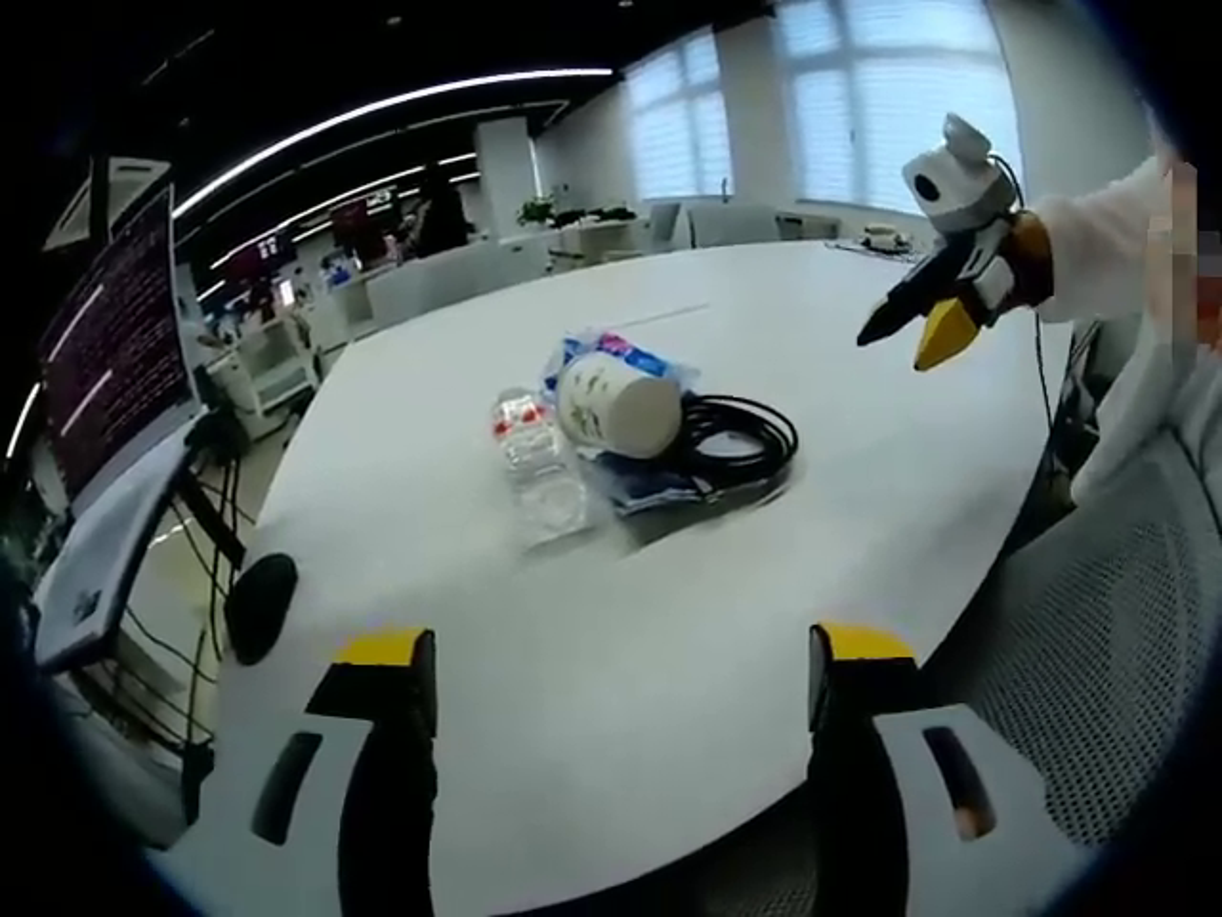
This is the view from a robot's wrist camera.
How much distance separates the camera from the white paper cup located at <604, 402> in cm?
24.9cm.
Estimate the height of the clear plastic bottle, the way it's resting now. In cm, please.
5.8cm.
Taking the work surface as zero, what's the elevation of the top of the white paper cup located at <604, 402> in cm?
9.1cm.
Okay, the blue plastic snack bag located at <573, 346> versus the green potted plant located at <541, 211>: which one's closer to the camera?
The blue plastic snack bag.
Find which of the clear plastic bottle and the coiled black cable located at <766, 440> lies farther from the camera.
The coiled black cable.
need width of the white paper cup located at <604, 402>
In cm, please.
5.4cm.
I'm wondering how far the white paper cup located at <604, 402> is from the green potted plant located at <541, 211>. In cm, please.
378.3cm.
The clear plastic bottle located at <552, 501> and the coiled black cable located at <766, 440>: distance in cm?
17.3cm.
